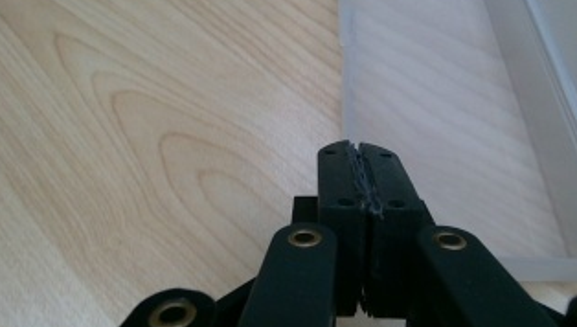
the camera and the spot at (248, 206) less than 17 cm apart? Yes.
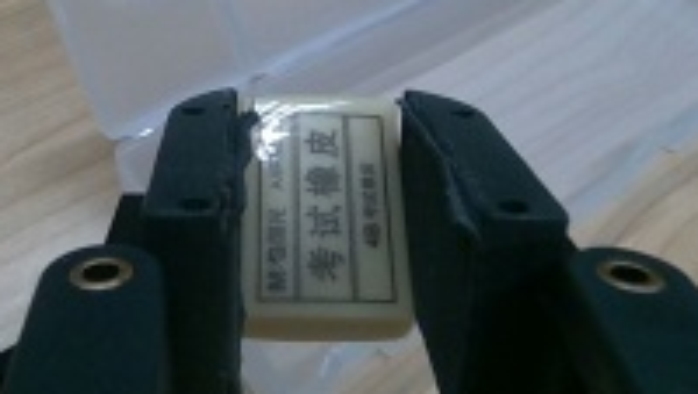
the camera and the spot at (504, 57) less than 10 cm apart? No.
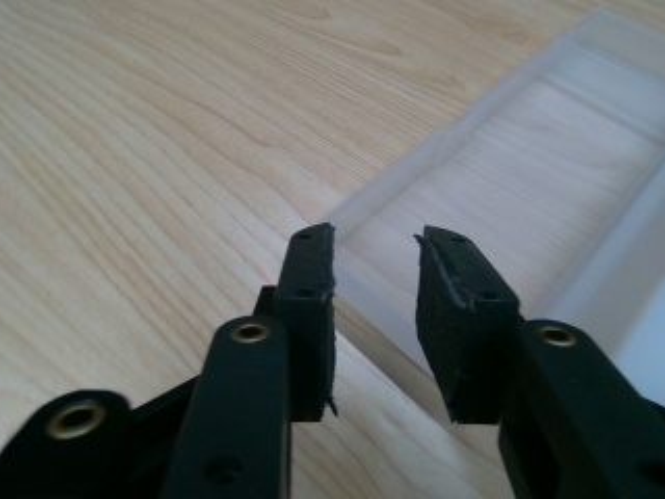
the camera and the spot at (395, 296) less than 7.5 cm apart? No.
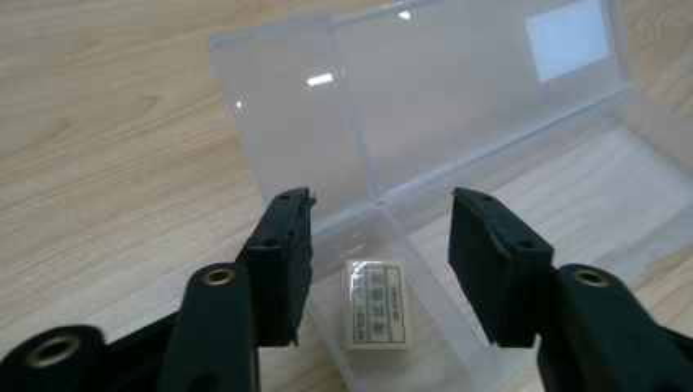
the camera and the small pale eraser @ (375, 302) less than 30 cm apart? Yes.
